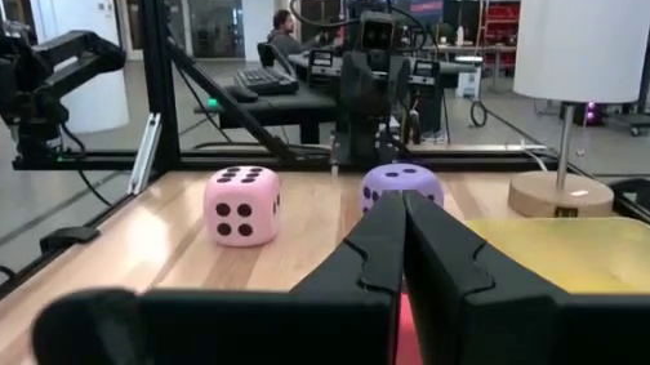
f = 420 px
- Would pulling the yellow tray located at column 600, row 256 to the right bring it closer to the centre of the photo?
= no
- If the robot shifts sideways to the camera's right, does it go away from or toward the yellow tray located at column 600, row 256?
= toward
